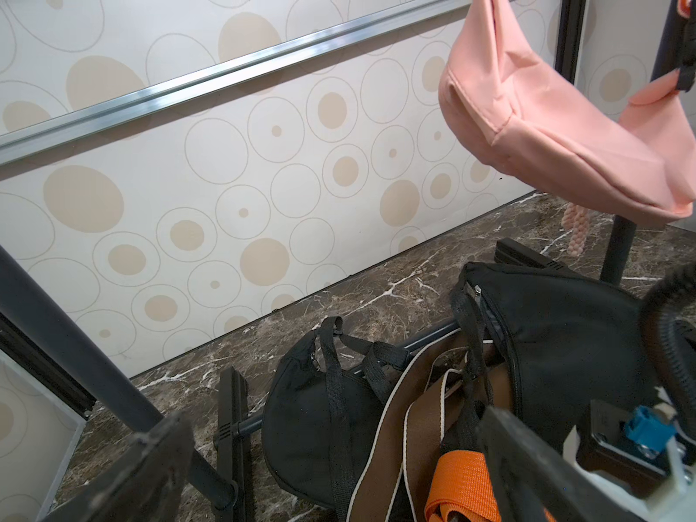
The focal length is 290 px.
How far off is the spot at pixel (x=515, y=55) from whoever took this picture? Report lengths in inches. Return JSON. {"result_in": 7.6}
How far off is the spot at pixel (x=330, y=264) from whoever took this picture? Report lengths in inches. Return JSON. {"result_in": 27.0}
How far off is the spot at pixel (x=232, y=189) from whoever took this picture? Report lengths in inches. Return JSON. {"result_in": 21.4}
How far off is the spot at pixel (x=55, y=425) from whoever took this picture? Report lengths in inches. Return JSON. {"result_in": 20.5}
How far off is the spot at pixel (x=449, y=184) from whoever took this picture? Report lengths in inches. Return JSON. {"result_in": 28.3}
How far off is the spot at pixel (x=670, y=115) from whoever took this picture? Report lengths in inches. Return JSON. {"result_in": 10.8}
